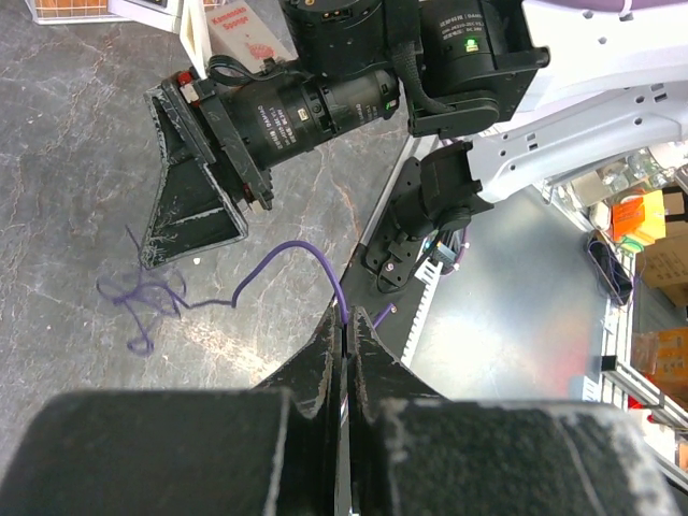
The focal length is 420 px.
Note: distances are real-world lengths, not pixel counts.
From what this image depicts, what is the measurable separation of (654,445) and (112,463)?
0.971 metres

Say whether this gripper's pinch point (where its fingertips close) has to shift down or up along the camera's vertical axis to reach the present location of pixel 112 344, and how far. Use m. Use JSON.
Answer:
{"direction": "down", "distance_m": 0.056}

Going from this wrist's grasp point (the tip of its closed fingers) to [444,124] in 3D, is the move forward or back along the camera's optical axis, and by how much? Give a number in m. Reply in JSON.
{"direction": "forward", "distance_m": 0.118}

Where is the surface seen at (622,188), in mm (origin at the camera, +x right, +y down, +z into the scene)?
(499, -129, 765)

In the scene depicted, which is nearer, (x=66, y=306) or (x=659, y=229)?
(x=66, y=306)

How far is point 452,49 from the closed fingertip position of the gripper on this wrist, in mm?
179

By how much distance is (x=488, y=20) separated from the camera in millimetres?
242

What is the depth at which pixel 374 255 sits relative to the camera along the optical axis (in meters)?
0.534

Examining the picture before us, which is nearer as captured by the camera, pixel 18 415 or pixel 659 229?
pixel 18 415

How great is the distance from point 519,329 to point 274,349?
400 millimetres

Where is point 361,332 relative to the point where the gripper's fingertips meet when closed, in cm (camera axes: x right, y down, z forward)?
(0.5, 0.0, -3.6)

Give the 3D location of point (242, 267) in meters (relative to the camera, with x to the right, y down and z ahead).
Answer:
(-0.116, 0.009, 0.451)

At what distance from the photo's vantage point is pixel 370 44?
0.224 m

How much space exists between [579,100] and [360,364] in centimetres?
40.6

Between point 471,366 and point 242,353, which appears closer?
point 242,353

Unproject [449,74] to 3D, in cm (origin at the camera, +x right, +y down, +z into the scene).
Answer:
(5.8, -10.8, 24.6)

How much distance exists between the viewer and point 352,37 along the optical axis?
21.4 cm

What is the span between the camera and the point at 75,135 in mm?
400

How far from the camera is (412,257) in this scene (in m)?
0.563

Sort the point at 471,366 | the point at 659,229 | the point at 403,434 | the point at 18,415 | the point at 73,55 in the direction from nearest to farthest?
the point at 403,434 → the point at 18,415 → the point at 73,55 → the point at 471,366 → the point at 659,229

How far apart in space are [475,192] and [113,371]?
384 millimetres

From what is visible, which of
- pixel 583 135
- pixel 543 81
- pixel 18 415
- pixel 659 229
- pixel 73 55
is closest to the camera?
pixel 543 81

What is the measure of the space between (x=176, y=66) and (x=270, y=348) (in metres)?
0.334

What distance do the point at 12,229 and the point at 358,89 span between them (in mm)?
318

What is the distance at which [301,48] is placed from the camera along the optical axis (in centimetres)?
22.4

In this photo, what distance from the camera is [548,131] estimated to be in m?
0.399

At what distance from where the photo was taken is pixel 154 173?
429 mm
